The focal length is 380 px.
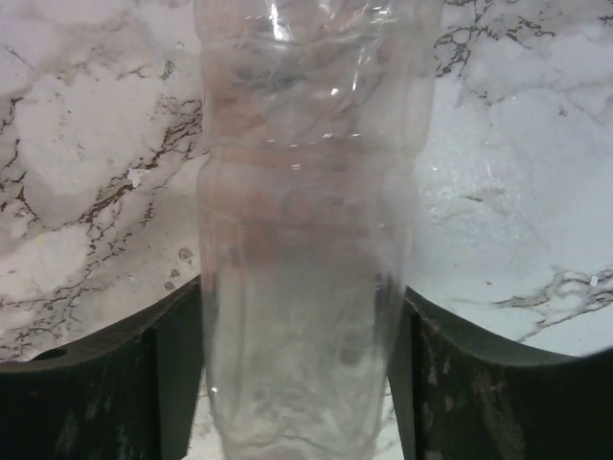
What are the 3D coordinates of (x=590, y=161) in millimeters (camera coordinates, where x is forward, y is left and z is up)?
(134, -101, 26)

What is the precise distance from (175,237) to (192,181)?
0.026m

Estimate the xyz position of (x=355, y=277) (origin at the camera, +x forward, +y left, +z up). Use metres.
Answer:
(0.149, -0.018, -0.018)

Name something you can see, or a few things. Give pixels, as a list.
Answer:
- clear bottle (303, 240)

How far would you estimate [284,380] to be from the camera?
0.155 meters

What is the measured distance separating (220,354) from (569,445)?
0.455ft

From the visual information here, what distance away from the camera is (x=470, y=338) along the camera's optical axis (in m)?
0.081

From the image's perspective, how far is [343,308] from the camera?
0.150 metres

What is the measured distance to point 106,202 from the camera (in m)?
0.156

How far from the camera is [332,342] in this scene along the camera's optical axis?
151 millimetres

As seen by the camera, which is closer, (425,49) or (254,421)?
(425,49)

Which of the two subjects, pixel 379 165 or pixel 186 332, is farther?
pixel 379 165

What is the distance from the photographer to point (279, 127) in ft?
0.439

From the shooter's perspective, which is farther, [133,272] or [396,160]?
[133,272]

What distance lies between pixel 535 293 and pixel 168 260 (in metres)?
0.157

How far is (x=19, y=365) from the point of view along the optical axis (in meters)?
0.065

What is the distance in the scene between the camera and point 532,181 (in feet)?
0.453
